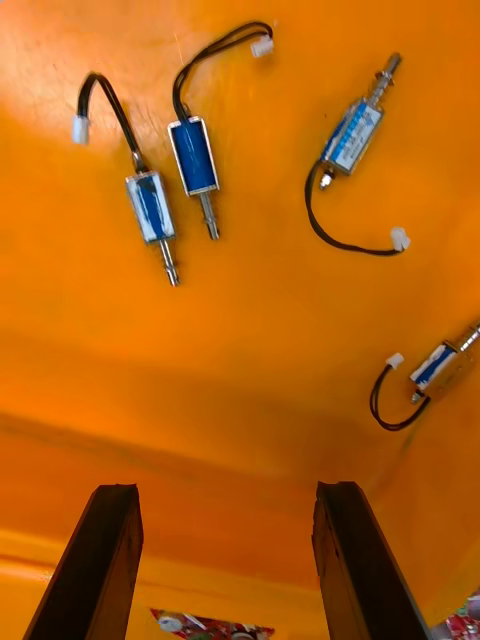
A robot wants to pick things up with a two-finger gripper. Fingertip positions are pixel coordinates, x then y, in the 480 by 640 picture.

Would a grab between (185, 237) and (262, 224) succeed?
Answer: No

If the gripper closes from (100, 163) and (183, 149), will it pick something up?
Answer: No

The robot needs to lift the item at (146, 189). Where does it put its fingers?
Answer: [[124, 240], [201, 223]]

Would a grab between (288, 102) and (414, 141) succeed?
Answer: Yes

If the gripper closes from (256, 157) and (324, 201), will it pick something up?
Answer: No

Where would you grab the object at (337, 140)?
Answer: [[319, 102], [387, 143]]

